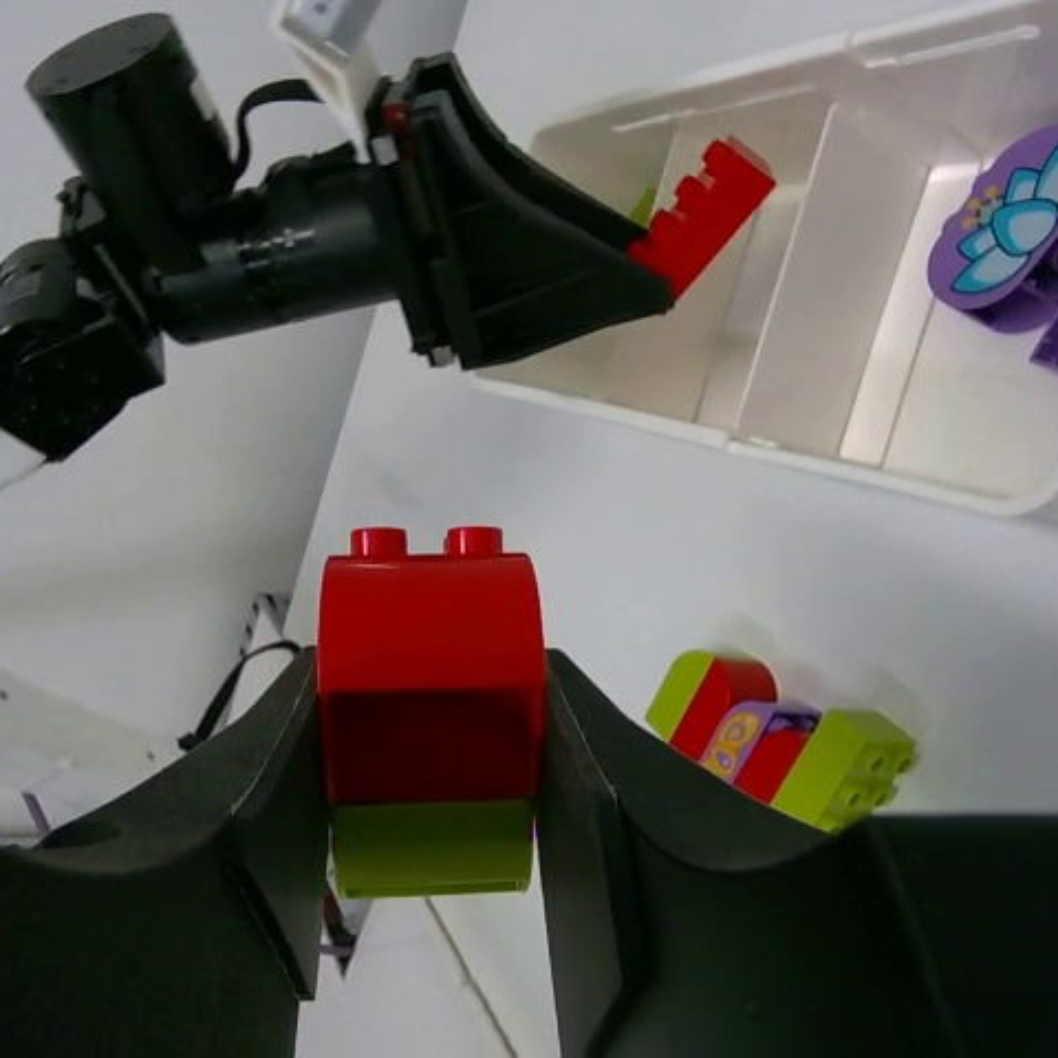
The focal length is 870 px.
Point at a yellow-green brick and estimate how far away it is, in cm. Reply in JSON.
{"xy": [843, 776], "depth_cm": 31.5}
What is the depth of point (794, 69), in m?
0.308
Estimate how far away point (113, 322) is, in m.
0.332
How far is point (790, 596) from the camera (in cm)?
38.2
